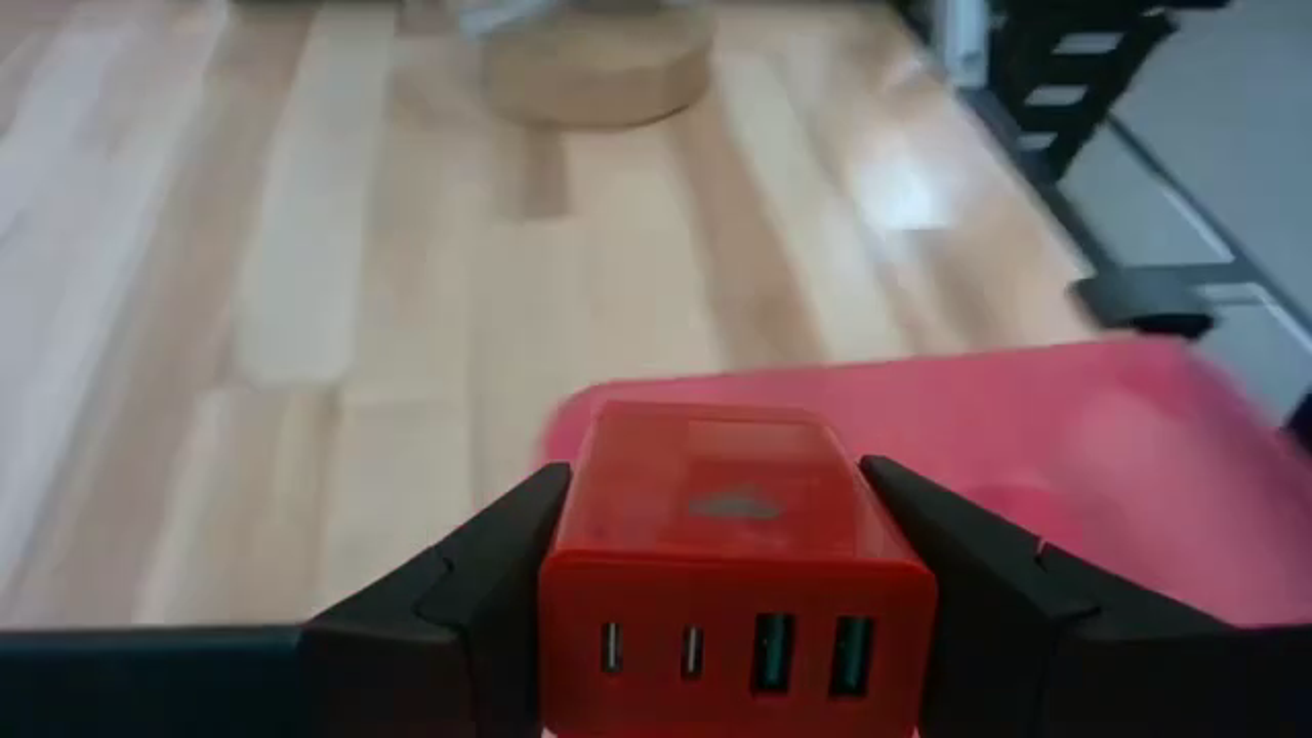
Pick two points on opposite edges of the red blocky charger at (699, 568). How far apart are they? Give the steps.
Physical size ≈ 4.1 cm
Edge pixels: (542, 568), (925, 568)
Size in pixels = 925 - 542 = 383 px
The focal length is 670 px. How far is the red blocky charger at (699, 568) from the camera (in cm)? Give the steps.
Distance from the camera = focal length × physical size / size in pixels = 670 × 4.1 / 383 = 7.2 cm
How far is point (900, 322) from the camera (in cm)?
27.5
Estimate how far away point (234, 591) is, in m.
0.184
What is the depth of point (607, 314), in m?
0.262
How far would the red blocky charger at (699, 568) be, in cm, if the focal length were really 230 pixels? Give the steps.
Distance from the camera = focal length × physical size / size in pixels = 230 × 4.1 / 383 = 2.5 cm
